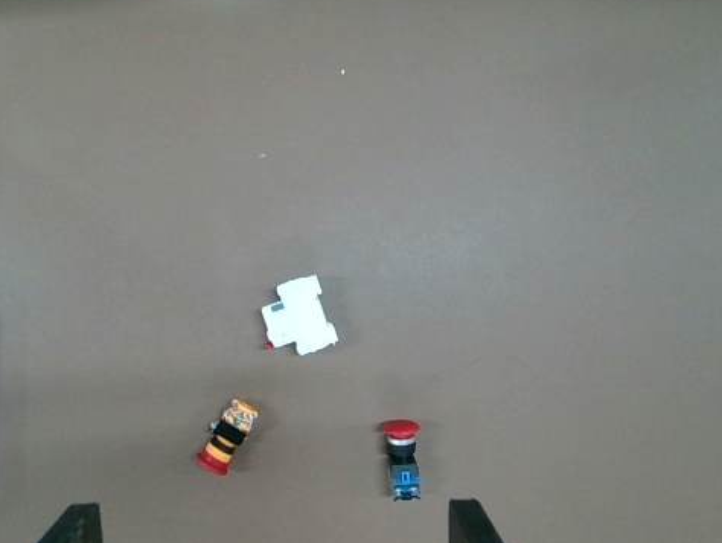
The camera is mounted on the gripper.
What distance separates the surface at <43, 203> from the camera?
The camera is 63.3 centimeters from the surface at <43, 203>.
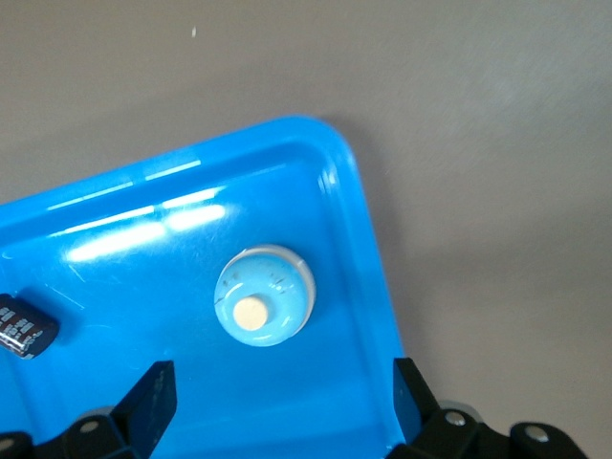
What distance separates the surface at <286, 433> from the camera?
The camera is 26.6 centimeters from the surface at <286, 433>.
